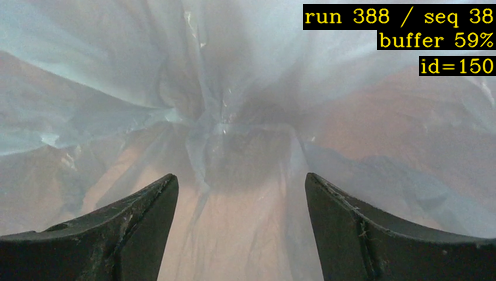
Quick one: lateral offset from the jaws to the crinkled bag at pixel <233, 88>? 0.9 cm to the left.
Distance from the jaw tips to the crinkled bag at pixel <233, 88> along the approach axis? 10.1 cm.
